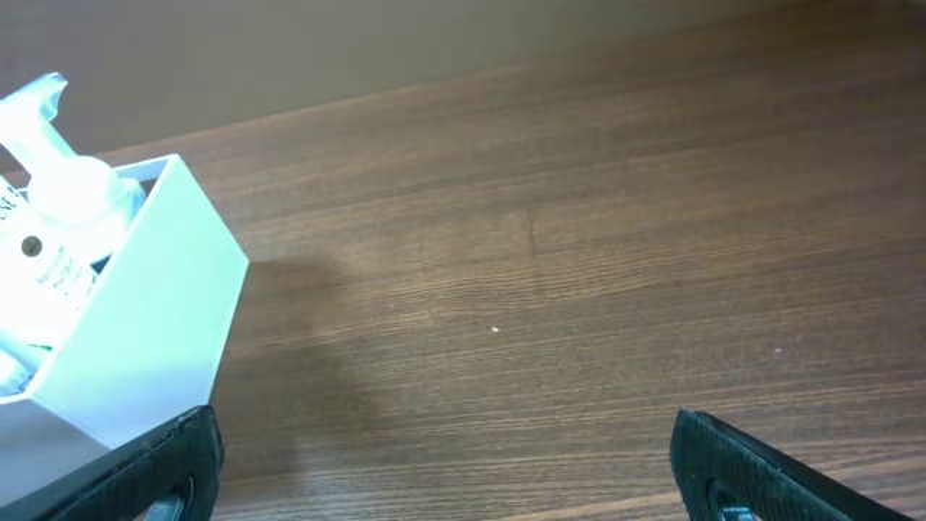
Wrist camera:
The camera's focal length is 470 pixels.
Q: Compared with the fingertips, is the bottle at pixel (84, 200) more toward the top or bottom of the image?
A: The bottle at pixel (84, 200) is closer to the top edge than the fingertips.
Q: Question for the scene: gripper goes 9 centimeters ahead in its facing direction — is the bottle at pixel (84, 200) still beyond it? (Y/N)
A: Y.
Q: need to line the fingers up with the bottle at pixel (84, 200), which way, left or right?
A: Horizontally, the bottle at pixel (84, 200) is offset from the gripper to the left.
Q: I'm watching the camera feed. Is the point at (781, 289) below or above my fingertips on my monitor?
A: In the image, the point at (781, 289) is above the fingertips.
